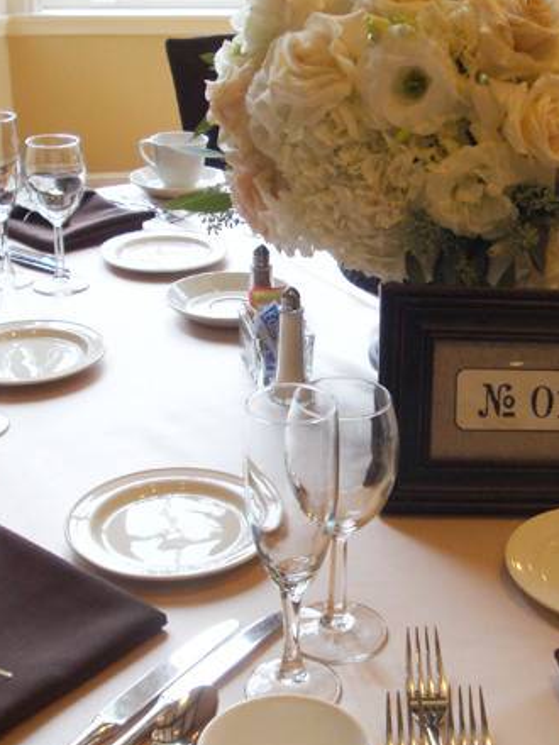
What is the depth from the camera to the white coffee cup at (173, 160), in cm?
184.0
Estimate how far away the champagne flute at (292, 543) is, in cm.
75.0
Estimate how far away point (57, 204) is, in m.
1.513
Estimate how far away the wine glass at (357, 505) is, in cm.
83.7
